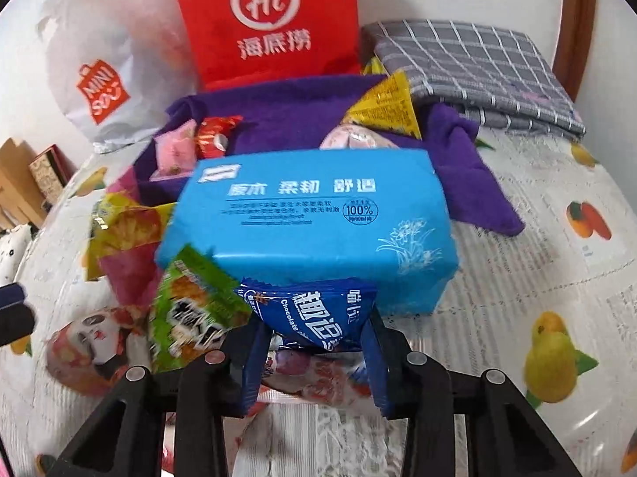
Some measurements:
length (the blue cookie packet @ [326, 316]): 4.1 cm.
distance from the light blue tissue pack @ [277, 217] to the blue cookie packet @ [326, 316]: 5.7 cm.
the light blue tissue pack @ [277, 217] camera range: 12.7 cm.
far object the blue cookie packet @ [326, 316] vs the green packet @ [197, 306]: The green packet.
